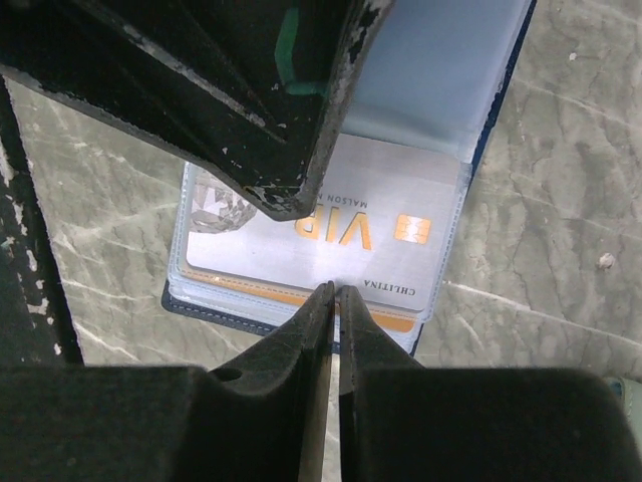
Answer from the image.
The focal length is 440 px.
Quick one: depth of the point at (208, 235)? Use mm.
152 mm
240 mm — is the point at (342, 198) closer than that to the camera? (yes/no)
yes
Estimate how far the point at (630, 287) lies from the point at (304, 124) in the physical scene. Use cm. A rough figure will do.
15 cm
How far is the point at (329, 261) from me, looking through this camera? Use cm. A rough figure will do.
15 cm
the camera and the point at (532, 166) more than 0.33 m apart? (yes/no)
no
